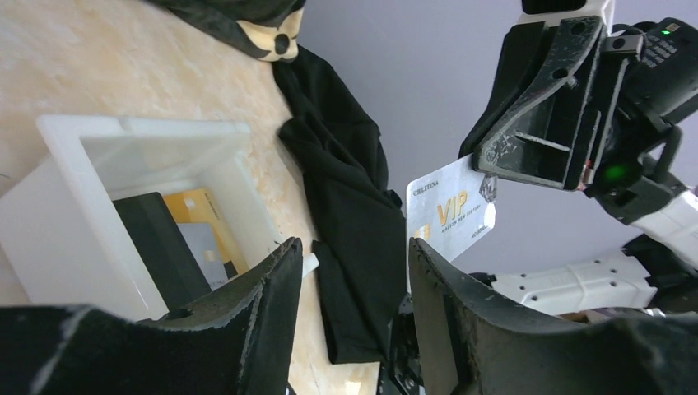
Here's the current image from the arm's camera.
Prompt: If the camera pans steadily, which direction, right or left, keeps the white tray at [70, 160] in view the longest?
Response: Left.

Prompt: Which thirds line could the white tray at [70, 160] reach without crossing the centre of the frame: right or left?
Response: Left.

